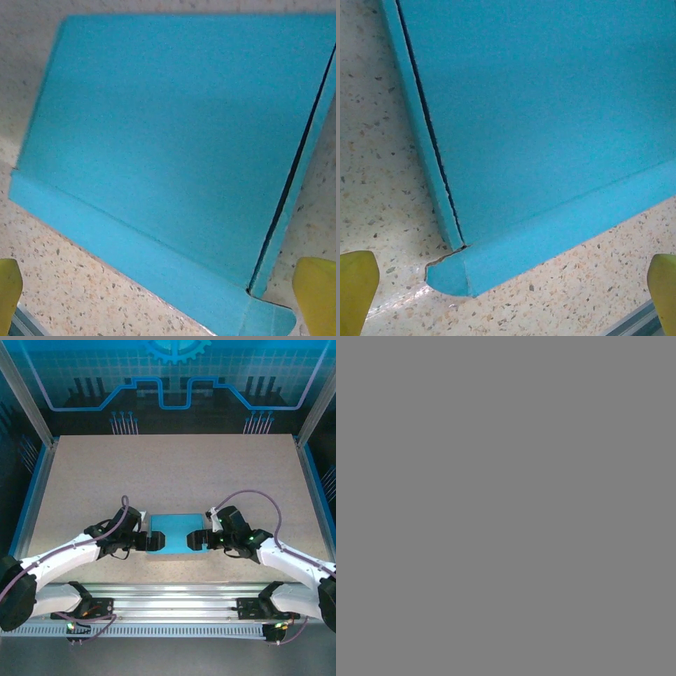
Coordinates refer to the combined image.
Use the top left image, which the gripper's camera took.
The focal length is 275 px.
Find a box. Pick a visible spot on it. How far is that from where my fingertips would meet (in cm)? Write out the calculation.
Where the fingertips would meet: pixel (156, 272), depth ≈ 9.3 cm
Box: pixel (179, 140), depth ≈ 15.9 cm
Ahead = object depth − fingertip depth = 15.9 − 9.3 = 6.6 cm
Right of the fingertips ≈ 1.4 cm
Down from the fingertips ≈ -5.2 cm
Straight-line distance = √(ahead² + right² + down²) = √(6.6² + 1.4² + (-5.2)²) = 8.5 cm
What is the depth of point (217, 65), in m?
0.15
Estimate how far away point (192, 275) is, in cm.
14.3
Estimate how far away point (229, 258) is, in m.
0.14
